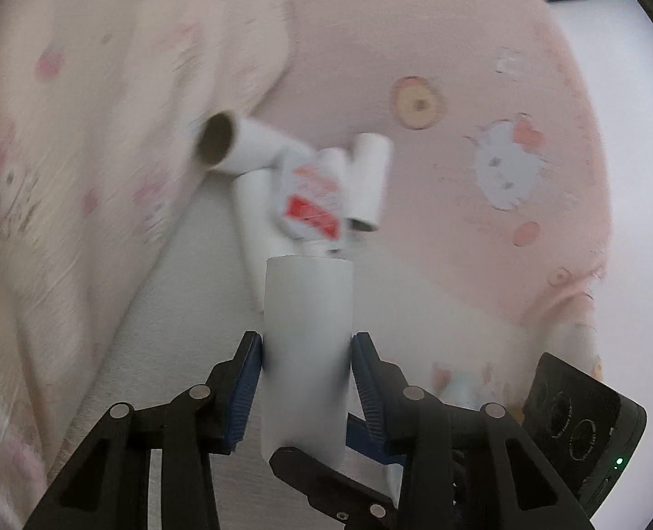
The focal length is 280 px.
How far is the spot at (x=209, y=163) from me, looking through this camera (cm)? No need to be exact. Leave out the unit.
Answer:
18
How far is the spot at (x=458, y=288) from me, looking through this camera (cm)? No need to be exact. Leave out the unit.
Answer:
44
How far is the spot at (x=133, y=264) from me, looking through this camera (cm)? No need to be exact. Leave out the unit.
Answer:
13
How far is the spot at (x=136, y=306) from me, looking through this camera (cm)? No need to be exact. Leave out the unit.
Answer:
14
